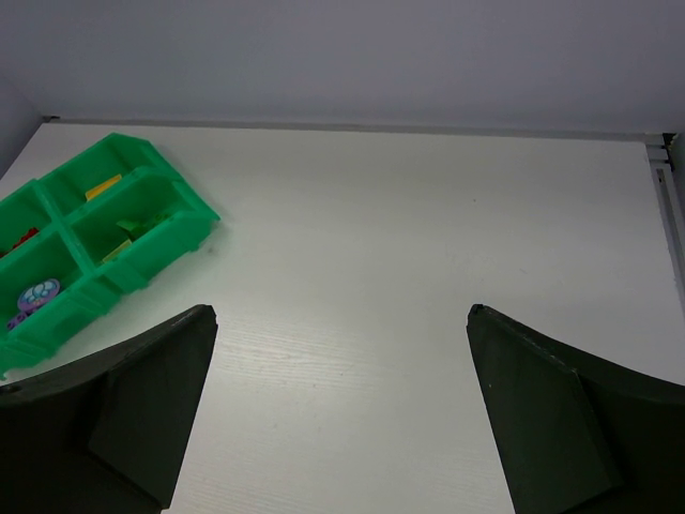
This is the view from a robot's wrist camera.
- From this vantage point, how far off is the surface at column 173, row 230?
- about 58.2 cm
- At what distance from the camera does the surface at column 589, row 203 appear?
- about 57.9 cm
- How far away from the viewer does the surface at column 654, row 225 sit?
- about 54.8 cm
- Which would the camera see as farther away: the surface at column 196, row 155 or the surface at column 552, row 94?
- the surface at column 196, row 155
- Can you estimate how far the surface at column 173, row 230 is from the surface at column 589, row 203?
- about 57.6 cm
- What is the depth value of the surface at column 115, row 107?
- about 81.3 cm
